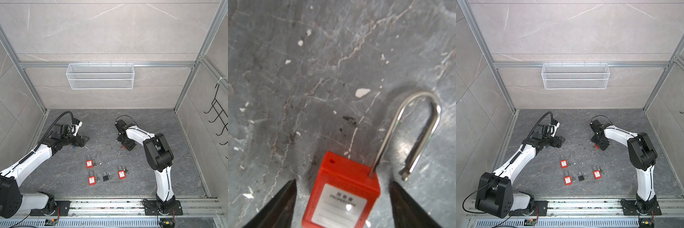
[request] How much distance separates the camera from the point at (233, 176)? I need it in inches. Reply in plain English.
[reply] From the viewpoint of this photo, the point at (233, 176) is 4.3 inches away.
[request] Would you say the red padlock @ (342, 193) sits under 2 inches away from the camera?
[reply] No.
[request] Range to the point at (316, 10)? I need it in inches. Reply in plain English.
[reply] The picture puts the point at (316, 10) at a depth of 2.9 inches.
